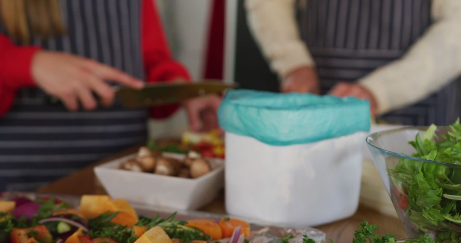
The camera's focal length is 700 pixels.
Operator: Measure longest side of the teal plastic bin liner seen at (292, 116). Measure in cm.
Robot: Approximately 18.6cm
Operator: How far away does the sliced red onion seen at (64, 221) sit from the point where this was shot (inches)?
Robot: Approximately 31.1in
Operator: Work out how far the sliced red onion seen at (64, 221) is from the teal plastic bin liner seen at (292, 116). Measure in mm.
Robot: Approximately 292mm
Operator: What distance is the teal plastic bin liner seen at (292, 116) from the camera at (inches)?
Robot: Approximately 32.9in
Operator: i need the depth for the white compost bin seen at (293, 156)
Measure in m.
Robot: Approximately 0.853m
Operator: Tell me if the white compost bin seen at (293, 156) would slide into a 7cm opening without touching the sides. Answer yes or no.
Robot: No
